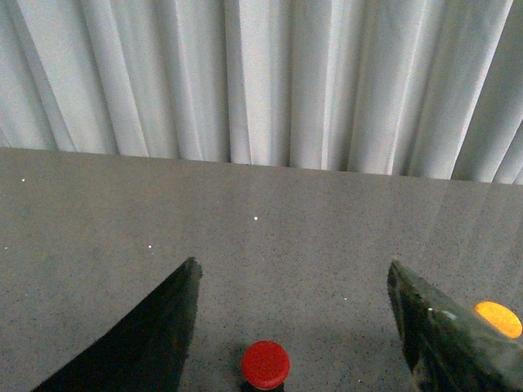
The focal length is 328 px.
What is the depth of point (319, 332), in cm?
35.9
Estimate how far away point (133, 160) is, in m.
0.76
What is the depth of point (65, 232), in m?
0.52
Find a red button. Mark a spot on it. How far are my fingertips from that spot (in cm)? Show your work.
Where the fingertips would meet: pixel (289, 269), depth ≈ 10.2 cm
Red button: pixel (265, 364), depth ≈ 25.0 cm
Forward = object depth - fingertip depth = 25.0 - 10.2 = 14.8 cm
Right of the fingertips ≈ -0.5 cm
Down from the fingertips ≈ 10.5 cm
Distance = sqrt(forward^2 + right^2 + down^2) = sqrt(14.8^2 + (-0.5)^2 + 10.5^2) = 18.2 cm
